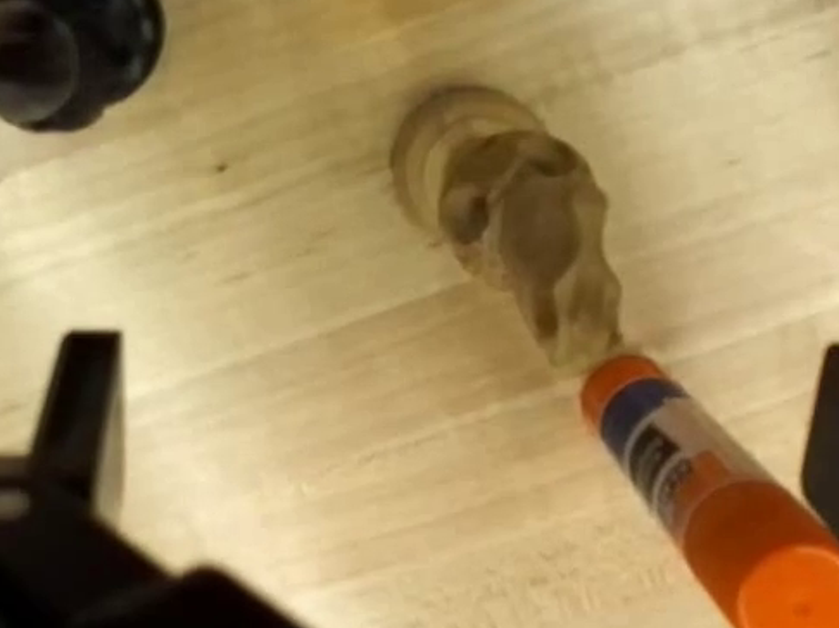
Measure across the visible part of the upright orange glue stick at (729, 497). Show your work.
Actual span ~ 1.7 cm
Edges: (672, 539), (765, 471)
Apparent span = sqrt((765 - 672)**2 + (539 - 471)**2) = 115 px
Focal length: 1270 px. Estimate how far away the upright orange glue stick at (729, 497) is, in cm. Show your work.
Distance from the camera = focal length * actual span / apparent span = 1270 * 1.7 / 115 = 18.8 cm
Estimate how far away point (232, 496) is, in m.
0.27
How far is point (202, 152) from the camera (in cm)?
25.1
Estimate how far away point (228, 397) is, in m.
0.26
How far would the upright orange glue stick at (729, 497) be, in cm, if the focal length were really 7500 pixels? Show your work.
Distance from the camera = focal length * actual span / apparent span = 7500 * 1.7 / 115 = 110.9 cm
